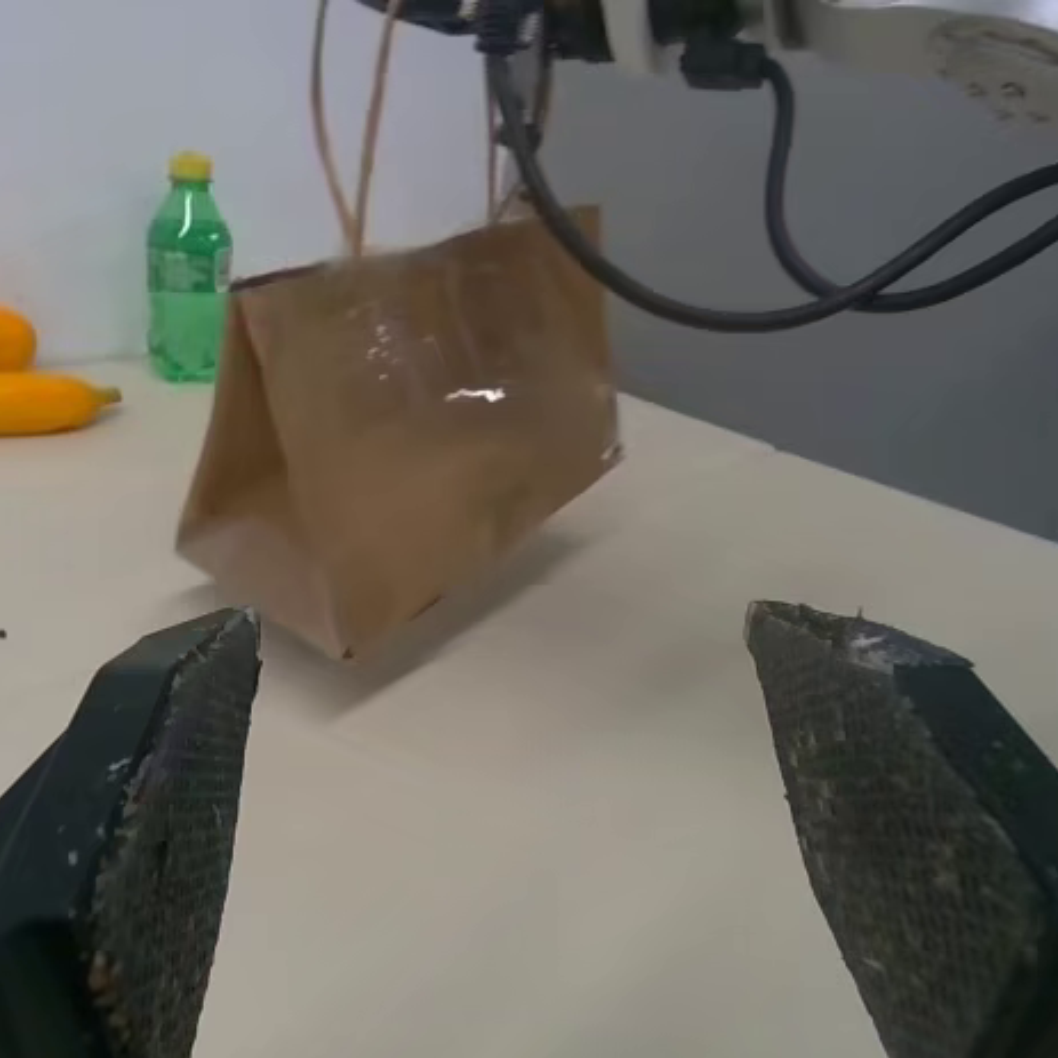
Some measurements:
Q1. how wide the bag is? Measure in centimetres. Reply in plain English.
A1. Best guess: 12.7 centimetres.

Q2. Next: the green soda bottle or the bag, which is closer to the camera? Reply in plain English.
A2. The bag, I think.

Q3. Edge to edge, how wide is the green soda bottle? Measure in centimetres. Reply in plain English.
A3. My estimate is 6.0 centimetres.

